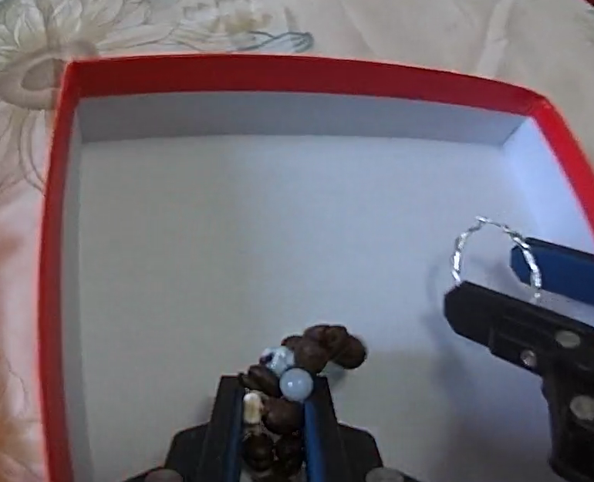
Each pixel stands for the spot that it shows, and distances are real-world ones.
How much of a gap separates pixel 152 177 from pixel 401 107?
4.01 inches

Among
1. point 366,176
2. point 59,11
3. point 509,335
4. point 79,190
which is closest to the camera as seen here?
point 509,335

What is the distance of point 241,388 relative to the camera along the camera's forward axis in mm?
116

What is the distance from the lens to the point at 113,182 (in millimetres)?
154

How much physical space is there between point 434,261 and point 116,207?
116mm

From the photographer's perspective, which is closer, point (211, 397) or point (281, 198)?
point (211, 397)

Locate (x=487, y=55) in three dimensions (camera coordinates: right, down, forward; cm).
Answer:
(11.6, -11.3, 25.7)

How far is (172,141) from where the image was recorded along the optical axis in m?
0.17

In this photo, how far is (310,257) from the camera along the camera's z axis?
160 millimetres

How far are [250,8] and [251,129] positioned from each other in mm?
102

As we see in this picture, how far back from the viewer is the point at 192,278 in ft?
0.48

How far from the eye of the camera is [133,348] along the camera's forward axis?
0.13m

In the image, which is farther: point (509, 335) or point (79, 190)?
point (79, 190)

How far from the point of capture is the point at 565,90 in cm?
26.2

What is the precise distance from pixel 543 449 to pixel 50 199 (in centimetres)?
18.0

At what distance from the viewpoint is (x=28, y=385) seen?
12.2cm

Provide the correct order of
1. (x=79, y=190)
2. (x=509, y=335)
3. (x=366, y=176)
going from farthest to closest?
(x=366, y=176)
(x=79, y=190)
(x=509, y=335)

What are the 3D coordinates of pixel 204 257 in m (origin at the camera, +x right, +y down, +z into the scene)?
(-0.029, 0.005, 0.150)

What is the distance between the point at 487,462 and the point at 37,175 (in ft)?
0.62

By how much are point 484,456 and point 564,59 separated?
0.28 metres

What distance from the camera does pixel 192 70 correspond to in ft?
0.48

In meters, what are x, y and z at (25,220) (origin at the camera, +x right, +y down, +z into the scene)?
(-0.095, -0.008, 0.147)

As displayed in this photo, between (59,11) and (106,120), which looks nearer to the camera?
(106,120)
